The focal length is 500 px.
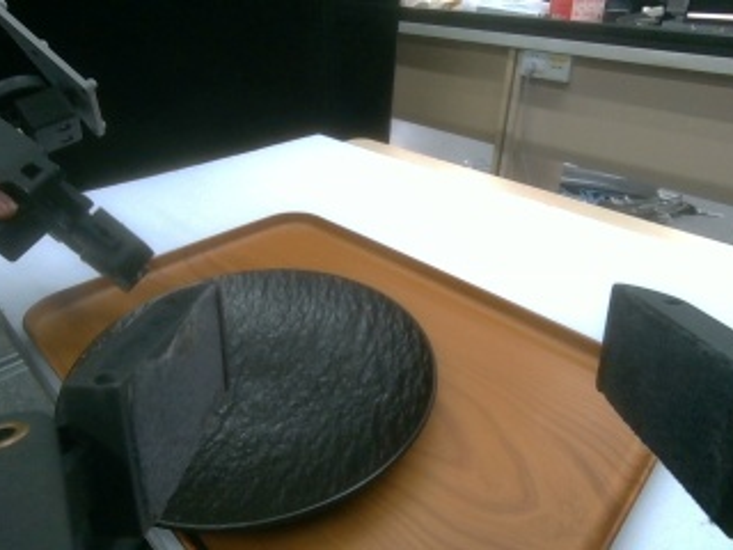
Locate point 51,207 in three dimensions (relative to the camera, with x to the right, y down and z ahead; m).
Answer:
(-0.169, -0.036, 0.266)

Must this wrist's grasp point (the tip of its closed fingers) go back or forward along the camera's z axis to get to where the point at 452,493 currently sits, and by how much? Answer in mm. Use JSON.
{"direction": "forward", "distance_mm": 129}

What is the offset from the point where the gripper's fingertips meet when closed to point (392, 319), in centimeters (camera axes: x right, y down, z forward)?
(0.8, 2.0, 21.1)

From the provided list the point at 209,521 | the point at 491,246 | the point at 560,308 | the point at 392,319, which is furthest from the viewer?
the point at 491,246

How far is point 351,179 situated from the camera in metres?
0.602

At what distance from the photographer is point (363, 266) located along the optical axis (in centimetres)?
42.1

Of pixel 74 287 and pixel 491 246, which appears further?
pixel 491 246

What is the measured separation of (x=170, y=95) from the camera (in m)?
0.827

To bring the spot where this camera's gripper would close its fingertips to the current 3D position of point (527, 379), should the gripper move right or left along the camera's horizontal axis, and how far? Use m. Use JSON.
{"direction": "right", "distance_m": 0.092}

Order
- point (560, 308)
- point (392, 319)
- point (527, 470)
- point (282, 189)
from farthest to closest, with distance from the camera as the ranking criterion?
point (282, 189), point (560, 308), point (392, 319), point (527, 470)

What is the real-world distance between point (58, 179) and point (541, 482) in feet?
0.968

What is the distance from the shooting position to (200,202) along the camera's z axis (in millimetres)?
533

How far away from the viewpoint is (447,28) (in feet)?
3.571

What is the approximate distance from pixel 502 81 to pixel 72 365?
40.00 inches

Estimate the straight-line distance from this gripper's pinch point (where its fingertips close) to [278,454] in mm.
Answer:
166

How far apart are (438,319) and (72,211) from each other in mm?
241

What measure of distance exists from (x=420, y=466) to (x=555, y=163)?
959 mm

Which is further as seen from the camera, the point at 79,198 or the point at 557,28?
the point at 557,28

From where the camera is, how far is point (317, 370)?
295mm

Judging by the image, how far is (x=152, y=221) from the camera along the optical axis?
49.1 centimetres

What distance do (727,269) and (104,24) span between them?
84.2 centimetres

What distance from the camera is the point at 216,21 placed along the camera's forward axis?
2.774ft

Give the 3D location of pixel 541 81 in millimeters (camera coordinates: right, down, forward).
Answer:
(361, -398, 1019)

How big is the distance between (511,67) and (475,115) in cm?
13.3

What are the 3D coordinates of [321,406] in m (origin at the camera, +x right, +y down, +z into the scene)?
(-0.024, 0.072, 0.270)

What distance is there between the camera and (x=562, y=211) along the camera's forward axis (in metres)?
0.541
